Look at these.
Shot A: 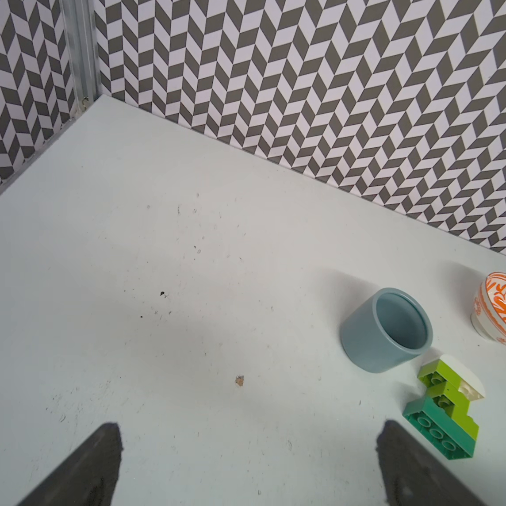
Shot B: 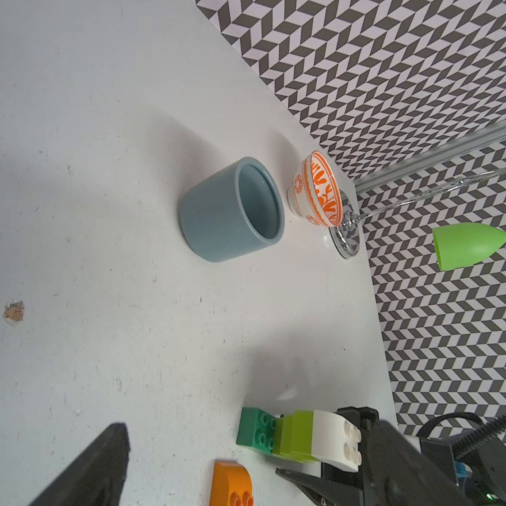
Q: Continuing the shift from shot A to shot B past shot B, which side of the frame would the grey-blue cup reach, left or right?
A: left
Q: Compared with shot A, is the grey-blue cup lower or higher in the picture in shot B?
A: higher
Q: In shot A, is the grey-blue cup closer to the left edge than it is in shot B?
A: no
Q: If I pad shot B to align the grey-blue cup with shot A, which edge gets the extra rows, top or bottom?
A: top
